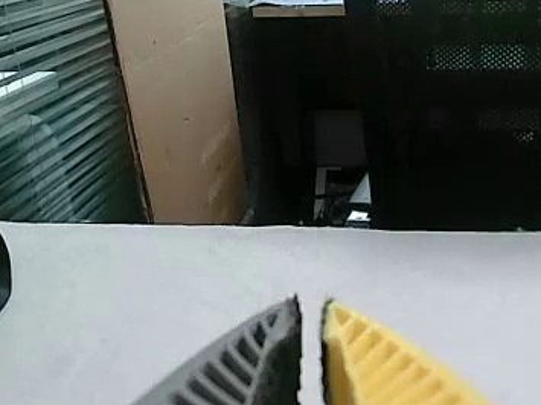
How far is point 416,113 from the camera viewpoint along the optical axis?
2.141 feet

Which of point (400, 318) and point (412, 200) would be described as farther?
point (412, 200)

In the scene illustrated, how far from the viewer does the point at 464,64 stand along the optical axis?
619 mm

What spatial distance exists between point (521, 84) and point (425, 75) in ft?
0.293

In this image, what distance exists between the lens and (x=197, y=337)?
0.381 metres

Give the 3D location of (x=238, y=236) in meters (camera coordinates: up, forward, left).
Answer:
(-0.023, 0.463, 0.021)

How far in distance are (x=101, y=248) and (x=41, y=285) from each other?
43 mm

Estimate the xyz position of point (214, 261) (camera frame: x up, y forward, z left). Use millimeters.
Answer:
(-37, 442, 35)

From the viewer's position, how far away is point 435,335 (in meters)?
0.366

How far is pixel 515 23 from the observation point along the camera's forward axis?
0.589 metres

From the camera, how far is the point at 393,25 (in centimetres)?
61.3

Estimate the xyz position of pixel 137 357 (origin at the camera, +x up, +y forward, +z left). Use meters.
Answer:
(-0.080, 0.372, 0.068)

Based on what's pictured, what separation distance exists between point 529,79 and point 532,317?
0.311 m

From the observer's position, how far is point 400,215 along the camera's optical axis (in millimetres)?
712

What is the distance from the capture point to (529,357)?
0.351m

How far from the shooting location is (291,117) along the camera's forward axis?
62.38 inches

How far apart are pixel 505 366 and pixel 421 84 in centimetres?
35.2

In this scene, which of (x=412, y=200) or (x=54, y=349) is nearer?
(x=54, y=349)

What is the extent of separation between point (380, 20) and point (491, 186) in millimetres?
203

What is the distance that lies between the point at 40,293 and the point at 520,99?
443 mm
